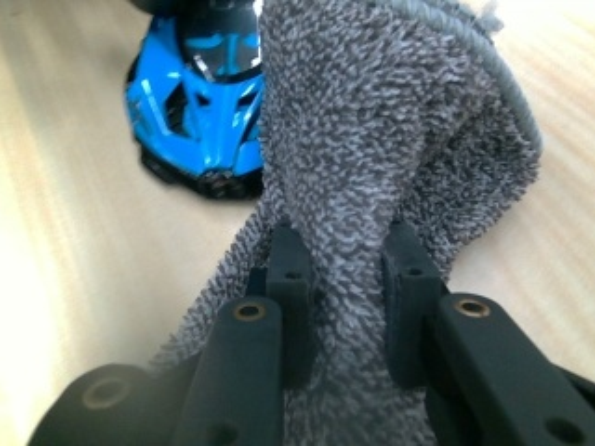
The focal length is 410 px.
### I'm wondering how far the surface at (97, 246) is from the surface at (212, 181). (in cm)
Approximately 4.5 cm.

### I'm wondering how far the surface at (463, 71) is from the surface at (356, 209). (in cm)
Approximately 3.3 cm.

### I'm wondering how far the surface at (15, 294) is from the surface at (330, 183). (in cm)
Approximately 11.6 cm.

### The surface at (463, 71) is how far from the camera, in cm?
Close to 7.6 cm.

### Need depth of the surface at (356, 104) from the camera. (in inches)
Looks like 2.9 in.

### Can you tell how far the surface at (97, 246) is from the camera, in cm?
Around 13.6 cm.

